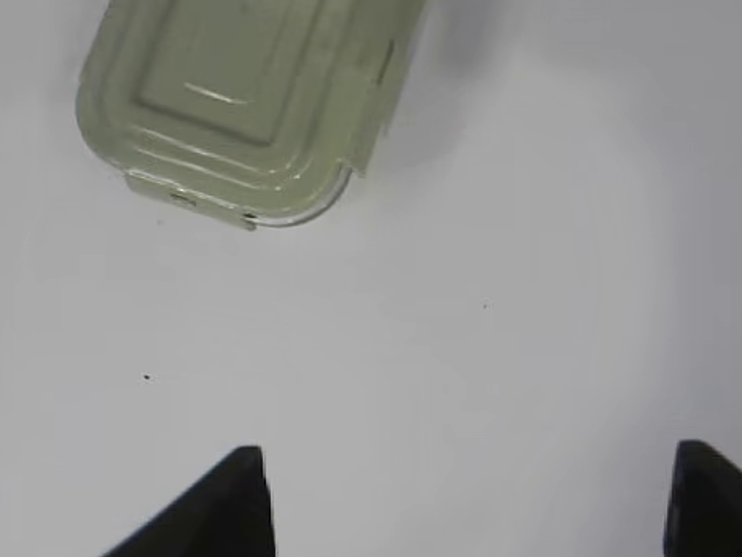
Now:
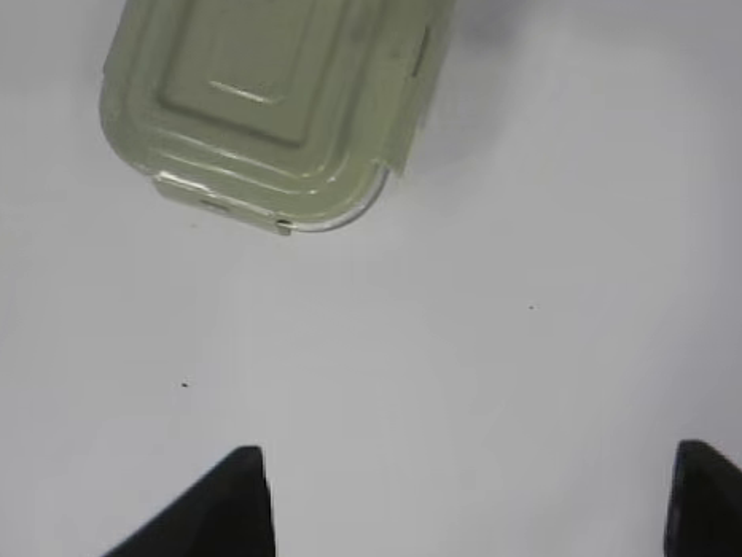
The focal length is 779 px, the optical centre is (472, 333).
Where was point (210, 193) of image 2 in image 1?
[180, 187]
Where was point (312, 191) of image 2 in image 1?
[278, 187]
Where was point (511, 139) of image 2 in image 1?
[469, 149]
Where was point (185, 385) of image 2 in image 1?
[147, 377]
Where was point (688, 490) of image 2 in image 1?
on the gripper
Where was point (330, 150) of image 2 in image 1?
[296, 149]
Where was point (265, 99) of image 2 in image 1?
[236, 101]
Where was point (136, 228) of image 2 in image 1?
[106, 224]
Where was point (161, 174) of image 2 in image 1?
[133, 169]
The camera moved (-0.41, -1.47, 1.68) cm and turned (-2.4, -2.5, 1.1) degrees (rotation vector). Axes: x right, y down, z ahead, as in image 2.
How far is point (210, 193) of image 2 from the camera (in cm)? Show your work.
Same point in image 1: (180, 187)
Lens distortion: small
Corrected for the turn = (180, 187) rotated by (2.4, 2.5, -1.1) degrees = (213, 161)
Shift in y = 161 - 193 = -32 px
Pixels from centre = 161 - 333 = -172 px
Depth = (focal length * move down - pixels from centre * move ahead) / shift = (779 * (-1.47) - (-172) * 1.68) / (-32) = (-1145.13 - (-288.96)) / (-32) = -856.17 / (-32) = 26.8 cm
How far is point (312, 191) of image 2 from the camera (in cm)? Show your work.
Same point in image 1: (278, 187)
Lens distortion: small
Corrected for the turn = (278, 187) rotated by (2.4, 2.5, -1.1) degrees = (309, 158)
Shift in y = 158 - 191 = -33 px
Pixels from centre = 158 - 333 = -175 px
Depth = (focal length * move down - pixels from centre * move ahead) / shift = (779 * (-1.47) - (-175) * 1.68) / (-33) = (-1145.13 - (-294)) / (-33) = -851.13 / (-33) = 25.8 cm
